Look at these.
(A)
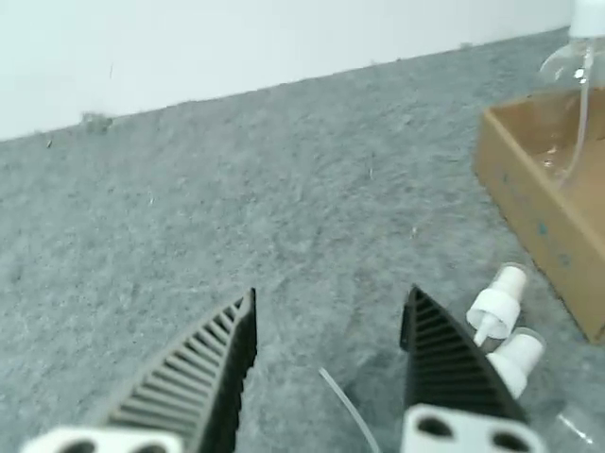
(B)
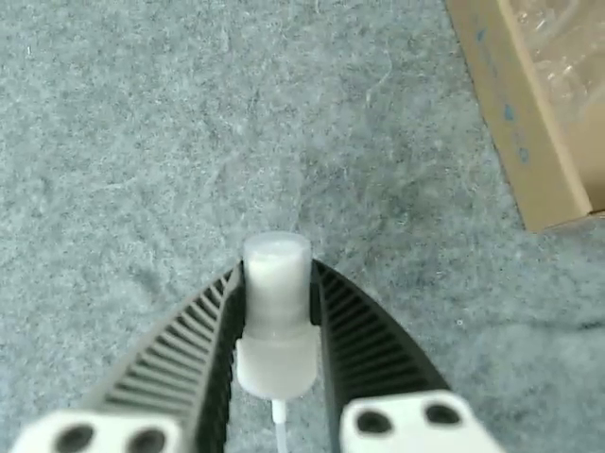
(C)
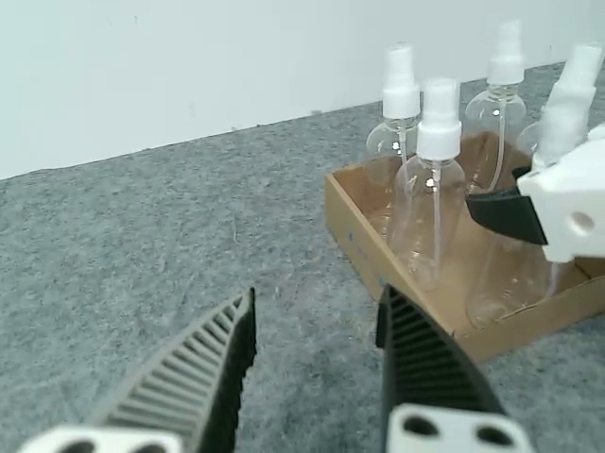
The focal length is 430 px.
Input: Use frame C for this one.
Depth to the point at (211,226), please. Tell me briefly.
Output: It's about 320 mm away.
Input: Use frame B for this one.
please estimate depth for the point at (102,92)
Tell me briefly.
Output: Close to 253 mm.
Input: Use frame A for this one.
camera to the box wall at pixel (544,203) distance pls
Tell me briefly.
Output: Somewhere near 224 mm.
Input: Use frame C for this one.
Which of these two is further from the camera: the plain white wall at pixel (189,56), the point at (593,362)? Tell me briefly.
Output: Probably the plain white wall at pixel (189,56).
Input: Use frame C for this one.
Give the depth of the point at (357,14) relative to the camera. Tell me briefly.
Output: Maybe 416 mm.
